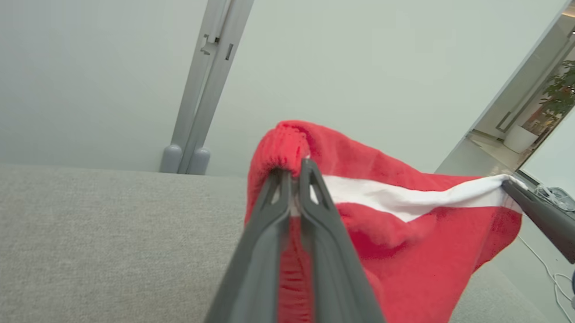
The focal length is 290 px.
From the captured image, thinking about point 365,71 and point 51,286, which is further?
point 365,71

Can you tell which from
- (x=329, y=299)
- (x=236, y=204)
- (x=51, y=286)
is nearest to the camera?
(x=329, y=299)

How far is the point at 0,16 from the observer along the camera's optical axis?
15.98 inches

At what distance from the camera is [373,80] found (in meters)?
0.771

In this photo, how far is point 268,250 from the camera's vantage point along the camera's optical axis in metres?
0.069

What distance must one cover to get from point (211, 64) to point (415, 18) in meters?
0.522

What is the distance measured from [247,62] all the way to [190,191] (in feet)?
1.150

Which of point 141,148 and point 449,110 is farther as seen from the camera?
point 449,110

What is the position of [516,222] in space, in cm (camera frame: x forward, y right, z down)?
(26.8, 21.9, 5.8)

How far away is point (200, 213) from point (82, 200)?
0.123m

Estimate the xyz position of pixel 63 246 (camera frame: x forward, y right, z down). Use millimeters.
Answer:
(241, -195, 74)

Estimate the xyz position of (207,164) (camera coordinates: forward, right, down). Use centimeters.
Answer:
(72.8, -20.4, 0.8)

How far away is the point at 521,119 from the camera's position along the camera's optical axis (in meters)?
3.921

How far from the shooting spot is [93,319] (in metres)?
0.205

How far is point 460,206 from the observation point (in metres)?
0.250

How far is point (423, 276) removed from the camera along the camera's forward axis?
8.76 inches

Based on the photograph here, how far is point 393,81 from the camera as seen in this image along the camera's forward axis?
802mm

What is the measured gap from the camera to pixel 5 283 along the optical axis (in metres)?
0.199

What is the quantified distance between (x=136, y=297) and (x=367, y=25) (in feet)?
2.269

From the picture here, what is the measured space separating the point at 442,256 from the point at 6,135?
2.374 ft

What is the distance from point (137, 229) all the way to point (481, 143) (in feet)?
15.503

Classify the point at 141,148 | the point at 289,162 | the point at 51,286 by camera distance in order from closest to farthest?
the point at 289,162 → the point at 51,286 → the point at 141,148
